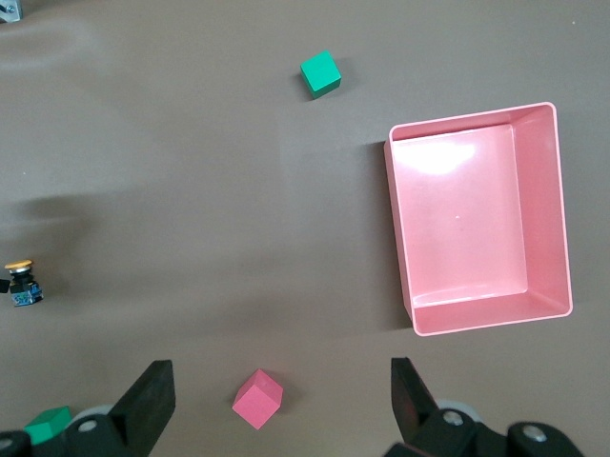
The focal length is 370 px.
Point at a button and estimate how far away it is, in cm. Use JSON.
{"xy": [22, 282], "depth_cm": 64.4}
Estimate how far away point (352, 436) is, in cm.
69.1
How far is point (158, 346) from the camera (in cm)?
68.3
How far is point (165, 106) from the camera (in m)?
0.638
